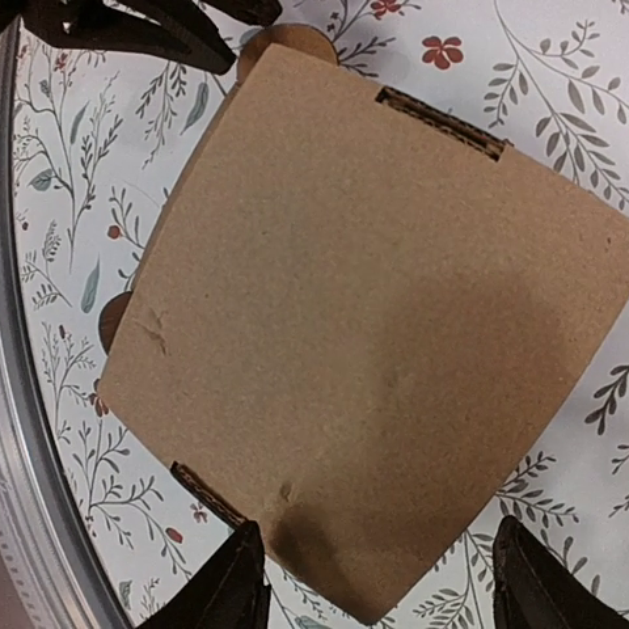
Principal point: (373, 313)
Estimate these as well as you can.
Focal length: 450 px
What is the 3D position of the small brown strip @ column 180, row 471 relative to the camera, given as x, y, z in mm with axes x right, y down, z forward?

(-51, 42, 106)

